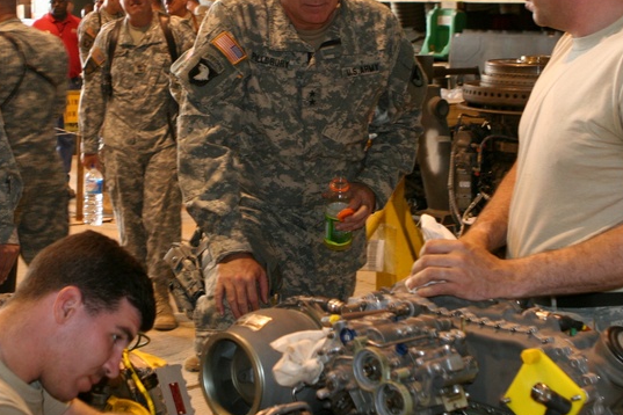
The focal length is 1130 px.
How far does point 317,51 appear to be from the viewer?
3360 millimetres

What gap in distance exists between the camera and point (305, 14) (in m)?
3.25

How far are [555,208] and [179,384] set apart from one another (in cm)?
108

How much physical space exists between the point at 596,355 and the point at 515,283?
29 centimetres

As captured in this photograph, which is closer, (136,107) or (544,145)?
(544,145)

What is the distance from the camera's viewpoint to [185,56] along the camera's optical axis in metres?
3.27

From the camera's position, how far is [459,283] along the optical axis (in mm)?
2124

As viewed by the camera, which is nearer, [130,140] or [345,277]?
[345,277]

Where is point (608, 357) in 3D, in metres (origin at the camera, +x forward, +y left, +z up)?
(1.91, -0.49, -0.25)

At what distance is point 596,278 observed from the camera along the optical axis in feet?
7.23

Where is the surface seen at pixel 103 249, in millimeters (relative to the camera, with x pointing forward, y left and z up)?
(2223, 413, -85)

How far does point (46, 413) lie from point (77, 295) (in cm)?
38

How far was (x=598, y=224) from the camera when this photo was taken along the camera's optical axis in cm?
236

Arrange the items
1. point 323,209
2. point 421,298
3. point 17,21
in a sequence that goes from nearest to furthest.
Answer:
point 421,298, point 323,209, point 17,21

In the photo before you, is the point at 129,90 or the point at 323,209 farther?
the point at 129,90

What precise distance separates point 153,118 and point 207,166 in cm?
302

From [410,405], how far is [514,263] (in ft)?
1.76

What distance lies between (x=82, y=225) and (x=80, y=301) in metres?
6.40

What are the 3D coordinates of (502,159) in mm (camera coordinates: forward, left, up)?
(6015, -1004, 256)

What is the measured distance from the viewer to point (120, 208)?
20.4 ft

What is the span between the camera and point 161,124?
6105 mm

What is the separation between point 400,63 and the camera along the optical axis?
139 inches

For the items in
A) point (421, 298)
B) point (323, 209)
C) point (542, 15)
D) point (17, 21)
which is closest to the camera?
point (421, 298)
